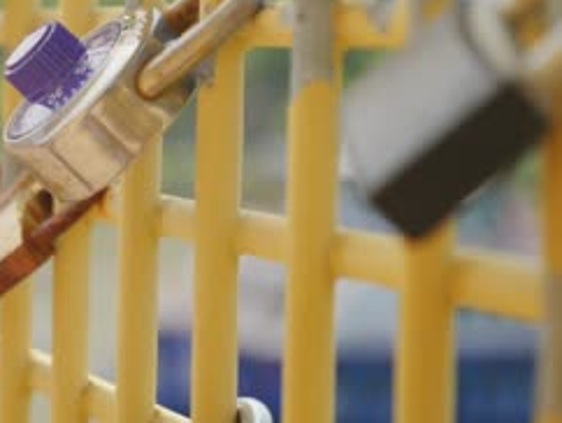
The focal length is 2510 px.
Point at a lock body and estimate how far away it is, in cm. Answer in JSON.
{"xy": [440, 119], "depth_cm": 41.4}
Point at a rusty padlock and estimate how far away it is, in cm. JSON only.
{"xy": [3, 249], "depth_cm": 54.7}
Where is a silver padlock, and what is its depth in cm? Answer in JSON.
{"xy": [135, 75], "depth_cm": 49.9}
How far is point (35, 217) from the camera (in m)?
0.552
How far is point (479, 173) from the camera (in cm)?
41.5
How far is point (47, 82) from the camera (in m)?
0.501
